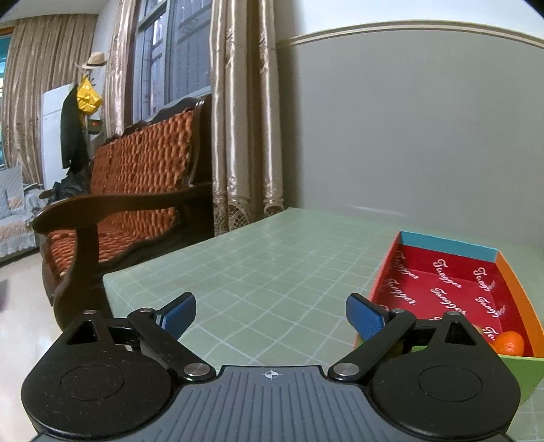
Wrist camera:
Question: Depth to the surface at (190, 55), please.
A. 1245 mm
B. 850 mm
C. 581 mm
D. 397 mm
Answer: A

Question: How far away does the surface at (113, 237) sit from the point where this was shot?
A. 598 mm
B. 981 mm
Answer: B

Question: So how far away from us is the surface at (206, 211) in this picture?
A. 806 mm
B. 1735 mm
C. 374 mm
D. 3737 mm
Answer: A

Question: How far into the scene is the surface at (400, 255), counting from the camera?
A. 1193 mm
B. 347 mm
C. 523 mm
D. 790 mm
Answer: B

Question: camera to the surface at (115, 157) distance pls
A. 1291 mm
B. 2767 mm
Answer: A

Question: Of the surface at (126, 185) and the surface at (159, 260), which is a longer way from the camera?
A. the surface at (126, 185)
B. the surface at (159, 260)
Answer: A

